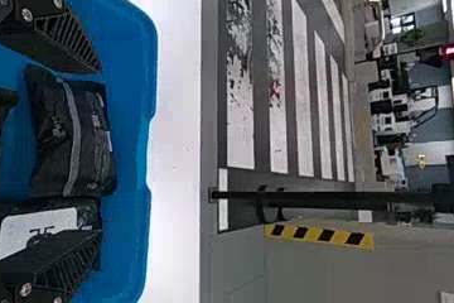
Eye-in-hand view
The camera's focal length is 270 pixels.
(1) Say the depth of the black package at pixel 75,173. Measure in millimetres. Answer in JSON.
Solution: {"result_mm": 268}
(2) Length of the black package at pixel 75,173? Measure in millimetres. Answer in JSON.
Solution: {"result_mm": 124}
